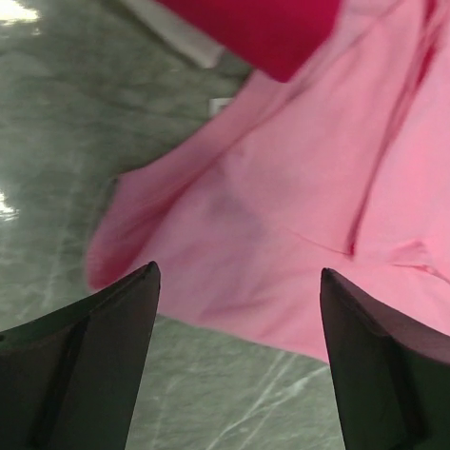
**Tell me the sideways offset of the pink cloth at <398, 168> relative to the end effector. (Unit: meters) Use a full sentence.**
In the left-right direction, the pink cloth at <398, 168> is displaced from the claw by 0.104 meters to the right.

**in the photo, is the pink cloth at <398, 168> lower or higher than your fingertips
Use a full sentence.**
The pink cloth at <398, 168> is higher in the photo.

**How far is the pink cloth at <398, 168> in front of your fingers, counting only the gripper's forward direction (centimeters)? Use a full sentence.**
The forward distance from the fingertips along the tool axis to the pink cloth at <398, 168> is 11.6 centimeters.

